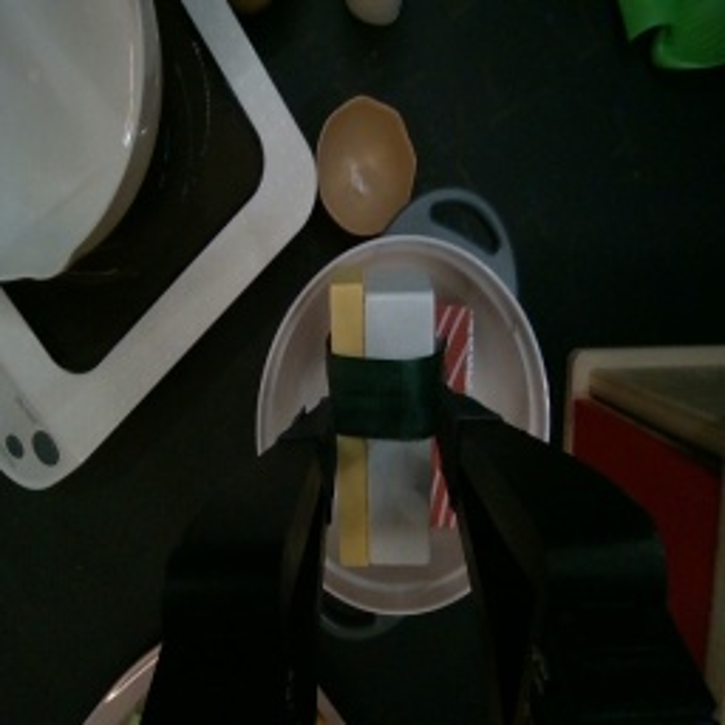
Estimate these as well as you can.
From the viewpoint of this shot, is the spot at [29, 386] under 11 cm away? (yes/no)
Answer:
no
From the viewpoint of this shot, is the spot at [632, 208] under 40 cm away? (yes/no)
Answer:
yes
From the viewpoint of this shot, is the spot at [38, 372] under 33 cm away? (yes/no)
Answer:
yes
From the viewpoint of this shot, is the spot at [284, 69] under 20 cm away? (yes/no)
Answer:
no
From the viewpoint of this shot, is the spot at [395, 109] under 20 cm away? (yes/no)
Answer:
no
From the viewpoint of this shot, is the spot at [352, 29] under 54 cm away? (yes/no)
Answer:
yes
